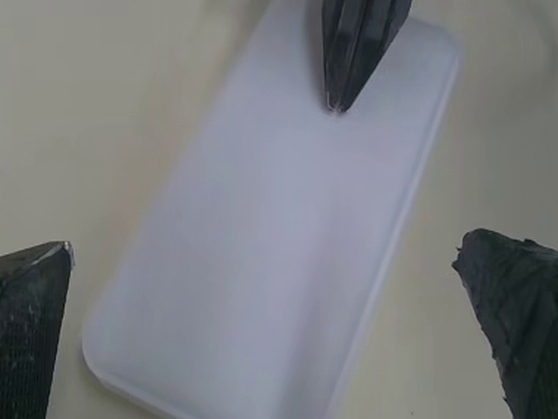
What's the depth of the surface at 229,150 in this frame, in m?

0.245 m

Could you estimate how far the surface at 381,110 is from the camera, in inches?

10.4 in

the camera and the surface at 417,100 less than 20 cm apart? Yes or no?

no

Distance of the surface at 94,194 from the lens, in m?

0.229 m

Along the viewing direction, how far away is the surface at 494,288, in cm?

9.4 cm

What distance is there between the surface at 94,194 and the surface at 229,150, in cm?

5.9 cm

